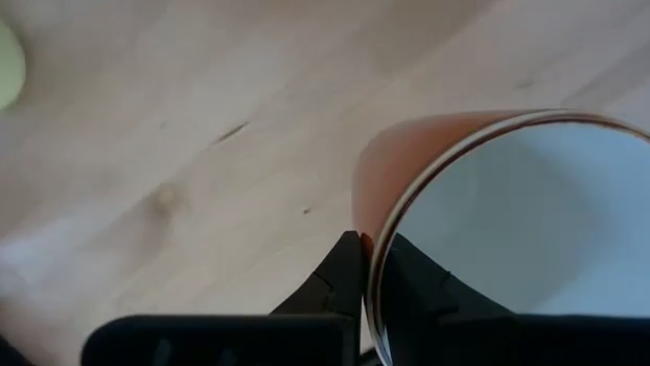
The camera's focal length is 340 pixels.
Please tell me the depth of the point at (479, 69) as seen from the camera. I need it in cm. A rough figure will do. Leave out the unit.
26
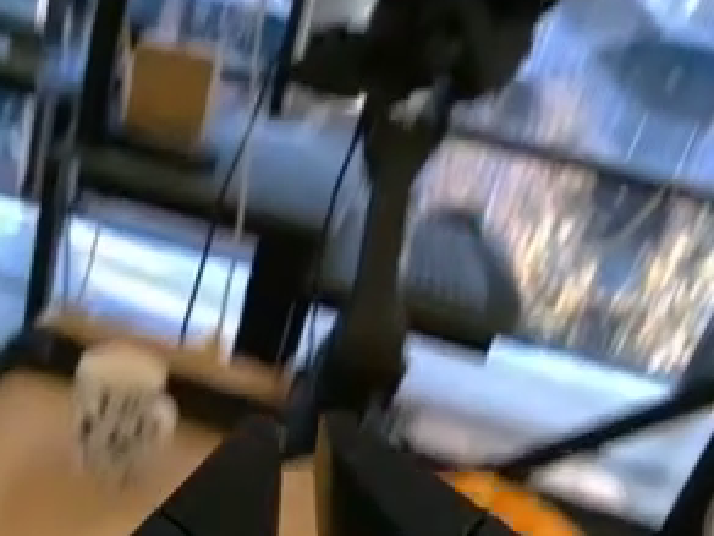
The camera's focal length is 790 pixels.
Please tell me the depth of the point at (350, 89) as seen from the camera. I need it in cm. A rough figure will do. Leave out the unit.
56
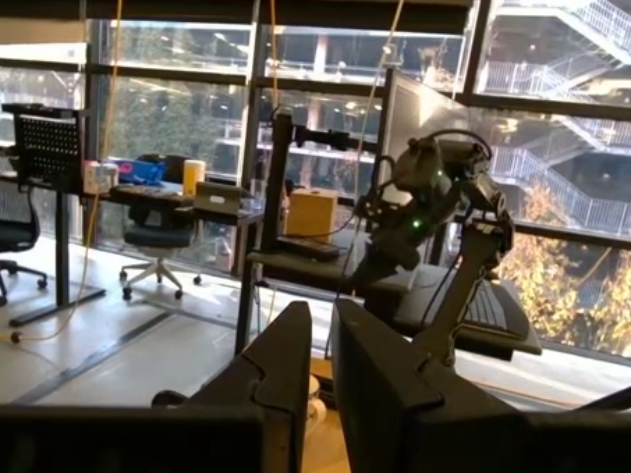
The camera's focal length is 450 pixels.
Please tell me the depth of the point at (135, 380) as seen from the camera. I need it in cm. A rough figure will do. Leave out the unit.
229
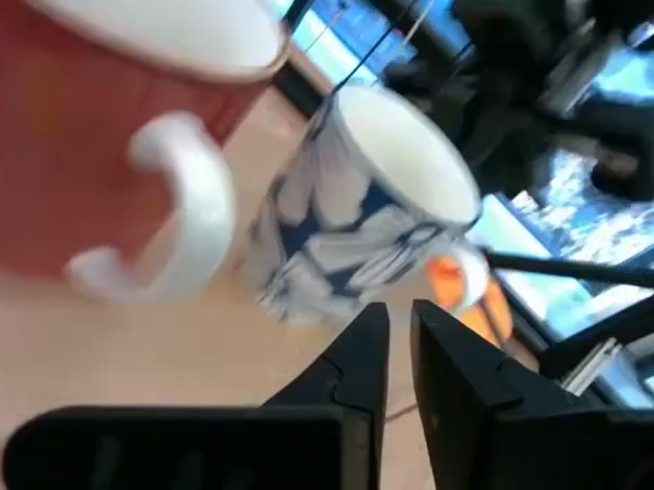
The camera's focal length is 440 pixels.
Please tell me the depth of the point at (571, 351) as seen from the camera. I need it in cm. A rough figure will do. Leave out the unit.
61
